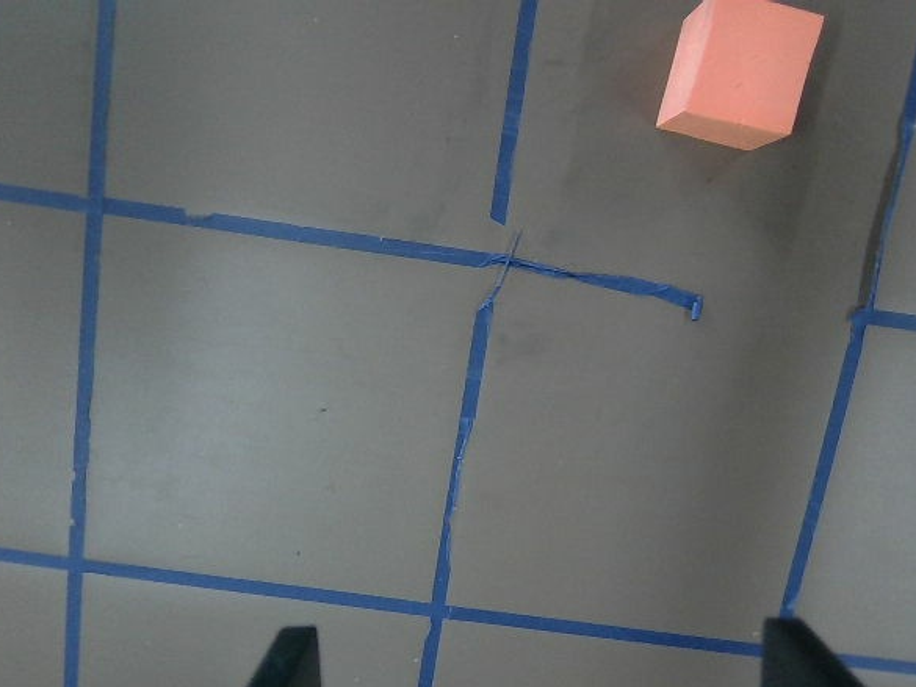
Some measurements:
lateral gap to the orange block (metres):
right by 0.122
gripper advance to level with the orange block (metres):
0.237
